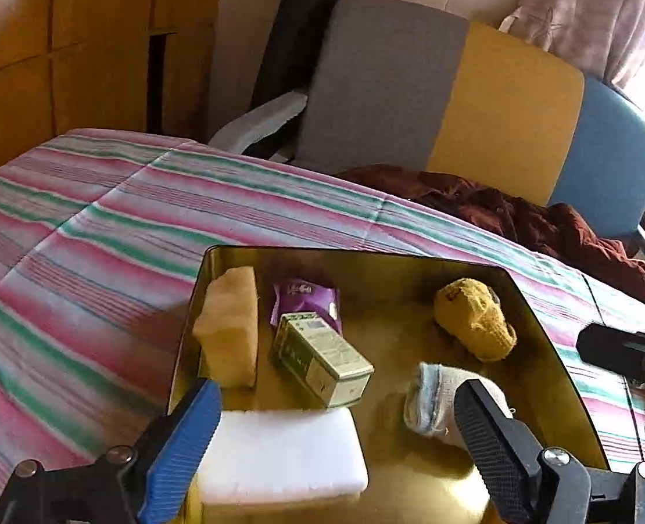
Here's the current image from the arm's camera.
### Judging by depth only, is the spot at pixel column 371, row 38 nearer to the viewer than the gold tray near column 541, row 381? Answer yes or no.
No.

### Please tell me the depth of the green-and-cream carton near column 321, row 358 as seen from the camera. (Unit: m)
Roughly 0.214 meters.

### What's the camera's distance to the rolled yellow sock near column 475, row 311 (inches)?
Roughly 10.5 inches.

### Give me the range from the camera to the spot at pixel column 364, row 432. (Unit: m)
Roughly 0.222 meters.

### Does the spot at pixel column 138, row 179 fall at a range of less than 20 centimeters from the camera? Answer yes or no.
No.

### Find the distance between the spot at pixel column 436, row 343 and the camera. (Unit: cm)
Roughly 29.7 centimeters.

